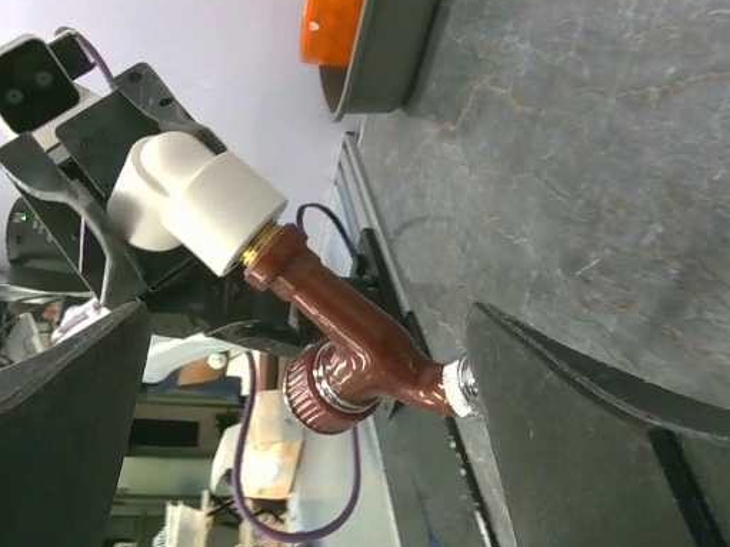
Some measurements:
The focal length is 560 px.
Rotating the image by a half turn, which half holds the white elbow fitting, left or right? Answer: right
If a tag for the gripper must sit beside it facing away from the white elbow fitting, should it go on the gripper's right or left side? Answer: right
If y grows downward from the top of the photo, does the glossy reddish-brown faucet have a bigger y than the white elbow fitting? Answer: yes
